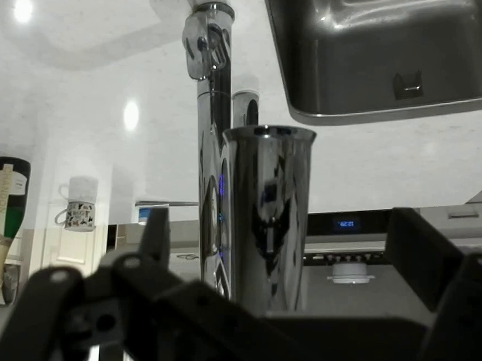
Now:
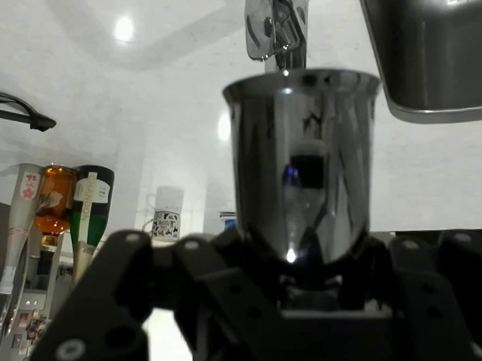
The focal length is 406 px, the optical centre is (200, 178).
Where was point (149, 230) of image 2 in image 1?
[63, 222]
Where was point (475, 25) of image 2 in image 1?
[354, 46]
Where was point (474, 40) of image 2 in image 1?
[353, 58]
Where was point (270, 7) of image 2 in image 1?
[206, 35]
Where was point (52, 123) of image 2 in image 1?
out of view
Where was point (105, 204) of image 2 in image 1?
[23, 196]
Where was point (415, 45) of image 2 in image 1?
[309, 59]
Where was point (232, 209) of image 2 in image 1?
[148, 199]
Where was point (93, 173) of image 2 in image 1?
[9, 165]
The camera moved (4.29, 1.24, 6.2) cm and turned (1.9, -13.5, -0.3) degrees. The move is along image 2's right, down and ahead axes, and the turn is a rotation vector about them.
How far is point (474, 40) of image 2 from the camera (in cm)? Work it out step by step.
In image 1: (353, 58)
Lens distortion: small
Without the rotation = (353, 58) rotated by (-1.9, 13.5, 0.3) degrees = (474, 59)
Disparity in y = 59 - 40 = 19 px
Pixels from centre = 59 - 178 = -119 px
Depth = (focal length * move down - pixels from centre * move ahead) / disparity = (406 * 1.24 - (-119) * 6.2) / 19 = (503.44 - (-737.8)) / 19 = 1241.24 / 19 = 65.3 cm
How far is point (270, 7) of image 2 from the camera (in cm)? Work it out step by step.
In image 1: (206, 35)
Lens distortion: small
Without the rotation = (206, 35) rotated by (-1.9, 13.5, 0.3) degrees = (304, 46)
Disparity in y = 46 - 7 = 39 px
Pixels from centre = 46 - 178 = -132 px
Depth = (focal length * move down - pixels from centre * move ahead) / disparity = (406 * 1.24 - (-132) * 6.2) / 39 = (503.44 - (-818.4)) / 39 = 1321.84 / 39 = 33.9 cm
